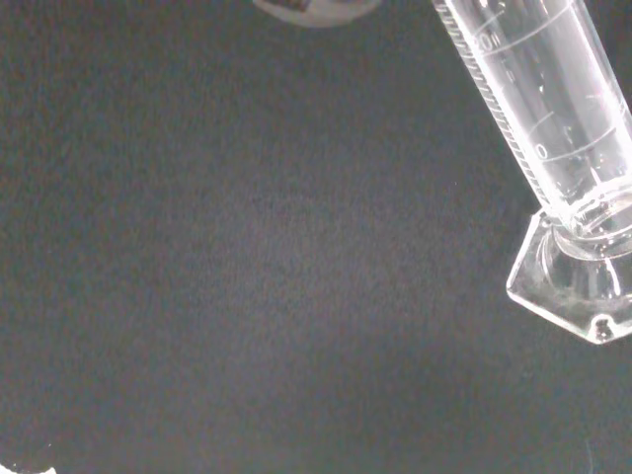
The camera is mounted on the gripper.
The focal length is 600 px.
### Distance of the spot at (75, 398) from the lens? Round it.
~0.33 meters

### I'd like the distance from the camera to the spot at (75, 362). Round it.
~0.32 meters

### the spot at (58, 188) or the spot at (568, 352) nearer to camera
the spot at (58, 188)

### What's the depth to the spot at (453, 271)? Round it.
~0.33 meters

